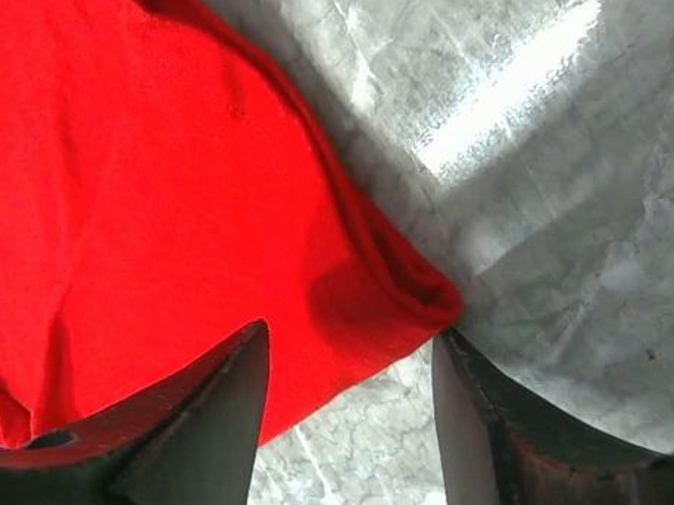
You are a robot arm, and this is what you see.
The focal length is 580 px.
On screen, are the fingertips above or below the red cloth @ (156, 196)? below
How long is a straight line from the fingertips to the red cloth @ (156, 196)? about 8.4 cm
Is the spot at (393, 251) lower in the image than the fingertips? no
